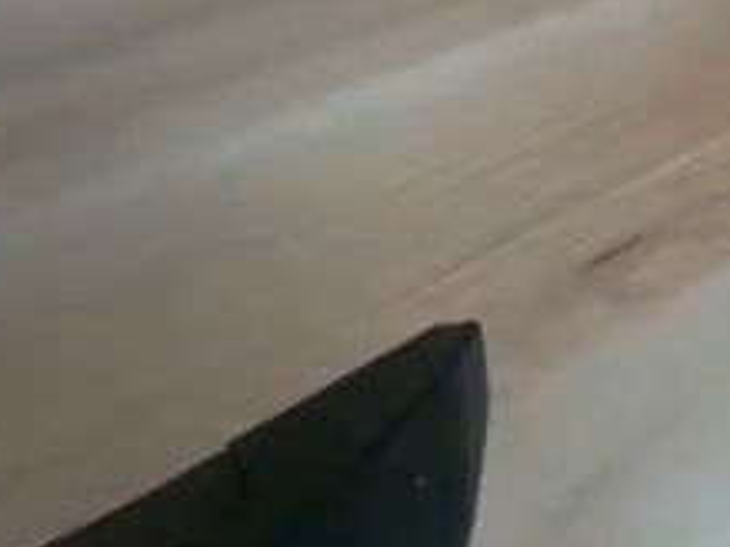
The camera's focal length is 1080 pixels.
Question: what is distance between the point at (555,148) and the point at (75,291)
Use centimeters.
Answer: Approximately 7.1 cm.

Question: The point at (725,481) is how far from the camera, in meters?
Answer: Approximately 0.189 m.

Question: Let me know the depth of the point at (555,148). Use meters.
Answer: Approximately 0.164 m.

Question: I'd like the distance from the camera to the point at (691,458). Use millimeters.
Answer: Approximately 185 mm.

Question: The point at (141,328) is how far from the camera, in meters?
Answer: Approximately 0.135 m.

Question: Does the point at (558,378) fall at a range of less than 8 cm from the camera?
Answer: No.

